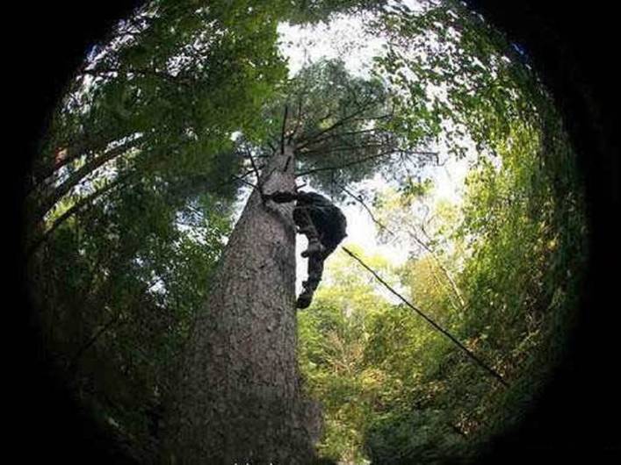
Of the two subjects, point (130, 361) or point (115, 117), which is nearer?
point (115, 117)

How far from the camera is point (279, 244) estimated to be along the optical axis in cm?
601

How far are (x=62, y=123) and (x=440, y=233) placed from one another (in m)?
7.21

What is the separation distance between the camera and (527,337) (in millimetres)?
4781

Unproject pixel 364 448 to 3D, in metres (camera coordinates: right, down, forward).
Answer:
(0.62, 2.53, 5.90)

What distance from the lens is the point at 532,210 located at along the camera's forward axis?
4805 mm

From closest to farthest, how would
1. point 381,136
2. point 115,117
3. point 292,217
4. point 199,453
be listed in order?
point 199,453
point 115,117
point 292,217
point 381,136

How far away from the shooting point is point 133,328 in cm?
670

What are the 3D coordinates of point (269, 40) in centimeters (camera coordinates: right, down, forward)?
(-42, -196, 516)

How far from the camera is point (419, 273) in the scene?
10.8 meters

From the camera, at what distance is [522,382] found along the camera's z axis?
3.65 m

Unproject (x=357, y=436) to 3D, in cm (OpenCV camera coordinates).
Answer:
(58, 254, 630)

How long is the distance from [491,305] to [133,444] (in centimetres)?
416

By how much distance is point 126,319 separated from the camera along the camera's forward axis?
6054 millimetres

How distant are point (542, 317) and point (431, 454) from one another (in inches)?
61.8

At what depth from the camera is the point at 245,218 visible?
6575 mm

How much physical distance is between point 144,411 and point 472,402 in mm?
3511

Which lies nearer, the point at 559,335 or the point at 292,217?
the point at 559,335

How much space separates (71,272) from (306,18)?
18.3 feet

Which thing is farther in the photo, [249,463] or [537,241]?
[537,241]

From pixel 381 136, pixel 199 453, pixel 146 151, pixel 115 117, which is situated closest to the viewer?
pixel 199 453

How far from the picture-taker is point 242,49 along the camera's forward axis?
4.97m

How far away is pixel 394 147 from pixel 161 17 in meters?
6.42
